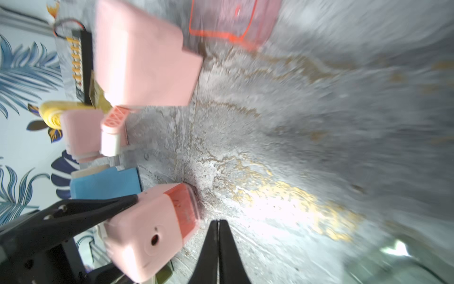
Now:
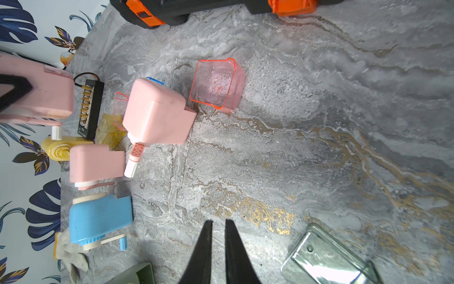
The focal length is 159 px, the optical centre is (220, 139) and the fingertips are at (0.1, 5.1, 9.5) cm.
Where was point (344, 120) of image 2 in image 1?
out of view
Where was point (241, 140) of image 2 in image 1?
[274, 95]
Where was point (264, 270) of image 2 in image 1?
[302, 277]
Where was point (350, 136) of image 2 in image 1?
out of view
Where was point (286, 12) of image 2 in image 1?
out of view
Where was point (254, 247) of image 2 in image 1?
[288, 246]
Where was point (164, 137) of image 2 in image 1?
[158, 96]
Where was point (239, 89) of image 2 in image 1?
[273, 5]
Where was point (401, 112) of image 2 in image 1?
out of view
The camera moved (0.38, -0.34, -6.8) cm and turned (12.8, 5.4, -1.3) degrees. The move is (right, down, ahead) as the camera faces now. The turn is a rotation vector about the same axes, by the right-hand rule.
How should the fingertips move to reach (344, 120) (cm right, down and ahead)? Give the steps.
Same point in image 1: out of view, so can't triangulate
Depth ~ 14.7 cm
Right of the camera ~ 11.6 cm
Down from the camera ~ -1.6 cm
Offset = (right, down, depth) - fingertips = (11.6, -1.6, 14.7) - (0.1, 5.1, 9.5) = (11.5, -6.7, 5.2) cm
Between the fingers? no
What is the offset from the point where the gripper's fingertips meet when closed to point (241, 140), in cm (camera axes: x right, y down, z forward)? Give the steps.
Same point in image 1: (274, 95)
Lens distortion: small
Corrected for the turn = (274, 95) rotated by (-12.8, -5.4, 1.3) degrees = (257, 133)
Disparity in x = 257 - 241 = 16 px
Pixels from centre = 257 - 220 = 37 px
Depth = (focal length * move right - pixels from centre * move ahead) / disparity = (159 * 0.38 - 37 * (-6.8)) / 16 = (60.42 - (-251.6)) / 16 = 312.02 / 16 = 19.5 cm
Right of the camera = (x - centre x) * depth / focal length = (241 - 220) * 19.5 / 159 = 2.6 cm
Down from the camera = (y - centre y) * depth / focal length = (140 - 139) * 19.5 / 159 = 0.1 cm
Offset = (right, down, depth) - fingertips = (2.6, 0.1, 19.5) - (0.1, 5.1, 9.5) = (2.5, -5.0, 10.0) cm
Between the fingers? no
